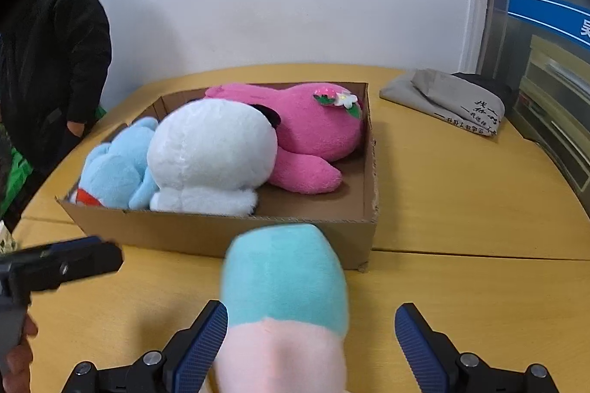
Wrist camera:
[request] Tell me the distance from the viewpoint to the light blue plush at (283, 273). Use centimeters. Digits only.
[reply] 17.3
[request] Give me the width of the light blue plush at (283, 273), please. Use centimeters. Digits only.
[reply] 9.2
[request] From where the camera stands, is the grey cloth at (442, 95) or the pink plush at (317, 134) closer?
[reply] pink plush
